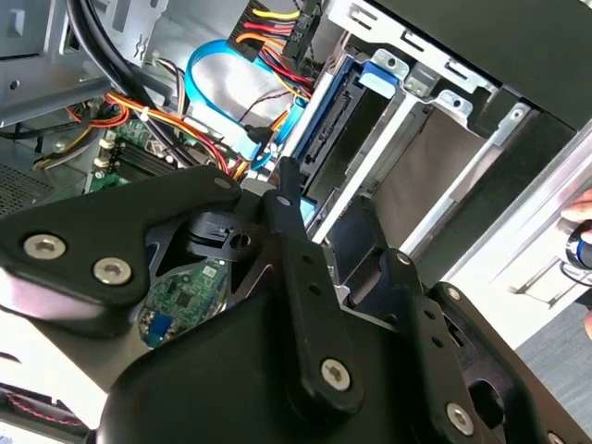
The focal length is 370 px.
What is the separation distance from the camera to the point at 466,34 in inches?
5.48

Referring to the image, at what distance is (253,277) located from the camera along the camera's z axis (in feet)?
0.336

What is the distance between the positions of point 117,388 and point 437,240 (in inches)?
6.36

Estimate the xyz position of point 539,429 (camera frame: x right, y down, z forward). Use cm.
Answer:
(5.2, 4.5, 7.7)

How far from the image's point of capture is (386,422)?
0.224ft

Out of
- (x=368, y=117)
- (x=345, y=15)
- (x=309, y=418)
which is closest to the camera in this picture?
(x=309, y=418)

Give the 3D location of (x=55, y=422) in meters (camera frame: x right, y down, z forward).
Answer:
(-0.203, 0.171, 0.306)

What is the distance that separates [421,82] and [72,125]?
296 mm

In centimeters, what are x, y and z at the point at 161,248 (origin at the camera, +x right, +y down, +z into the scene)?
(-3.3, 0.7, 9.1)

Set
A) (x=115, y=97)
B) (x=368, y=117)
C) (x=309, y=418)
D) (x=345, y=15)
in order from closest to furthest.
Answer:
(x=309, y=418) → (x=345, y=15) → (x=368, y=117) → (x=115, y=97)

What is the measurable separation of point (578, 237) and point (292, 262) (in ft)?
1.210

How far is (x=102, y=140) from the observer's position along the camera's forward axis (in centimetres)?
31.7

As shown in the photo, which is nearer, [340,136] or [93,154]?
[340,136]

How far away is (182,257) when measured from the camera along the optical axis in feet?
0.338

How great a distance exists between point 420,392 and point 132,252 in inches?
2.51

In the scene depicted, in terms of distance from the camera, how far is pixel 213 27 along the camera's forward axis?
30.0 centimetres

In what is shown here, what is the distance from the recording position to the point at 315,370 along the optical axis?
63 mm

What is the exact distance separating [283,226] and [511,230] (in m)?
0.346

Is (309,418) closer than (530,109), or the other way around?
(309,418)

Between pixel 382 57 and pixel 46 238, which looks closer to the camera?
pixel 46 238

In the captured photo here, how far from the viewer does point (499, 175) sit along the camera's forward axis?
16.5 cm

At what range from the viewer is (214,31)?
0.301m

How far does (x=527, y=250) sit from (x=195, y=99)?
369 millimetres
